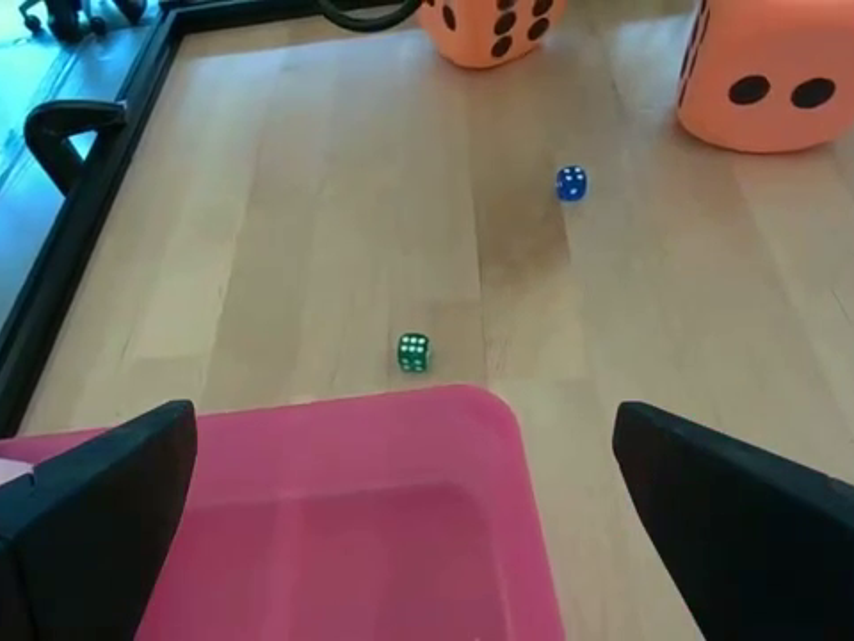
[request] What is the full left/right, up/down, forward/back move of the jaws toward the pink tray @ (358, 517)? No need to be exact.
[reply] 0.00 metres left / 0.11 metres down / 0.12 metres forward
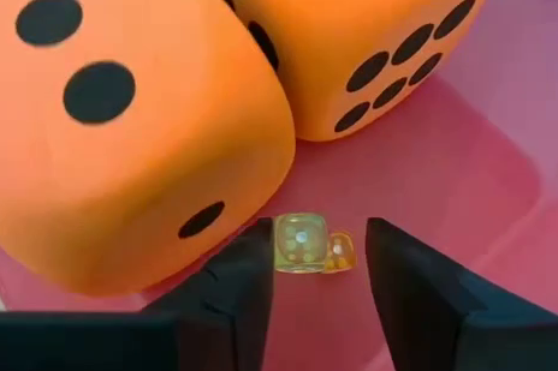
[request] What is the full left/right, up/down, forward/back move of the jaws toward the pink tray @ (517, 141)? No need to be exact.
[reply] 0.10 metres right / 0.01 metres up / 0.08 metres forward
